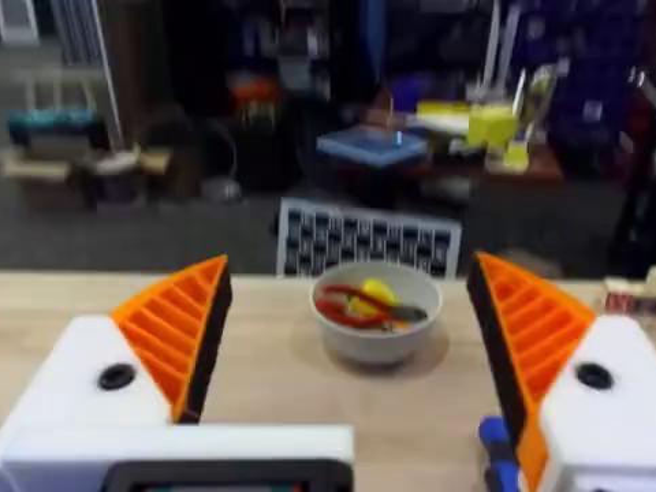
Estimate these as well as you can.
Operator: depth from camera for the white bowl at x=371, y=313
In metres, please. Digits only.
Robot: 0.6
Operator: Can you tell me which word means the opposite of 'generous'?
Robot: Stingy
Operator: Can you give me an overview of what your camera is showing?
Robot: My two gripper fingers, with orange ridged pads, are open over a light wooden table. A pale bowl holding red and yellow items sits between them, with a blue object near the right finger. Behind the table is a blurry, cluttered room with boxes and another table piled with things.
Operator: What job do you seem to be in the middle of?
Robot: I seem to be picking up or placing small items around the bowl on the table.
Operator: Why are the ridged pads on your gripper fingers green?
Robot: The ridged pads on my fingers are orange, not green.
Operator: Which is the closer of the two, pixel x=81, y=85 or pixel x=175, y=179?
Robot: pixel x=175, y=179
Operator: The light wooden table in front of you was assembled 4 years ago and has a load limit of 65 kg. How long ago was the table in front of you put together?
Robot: It was put together 4 years ago.
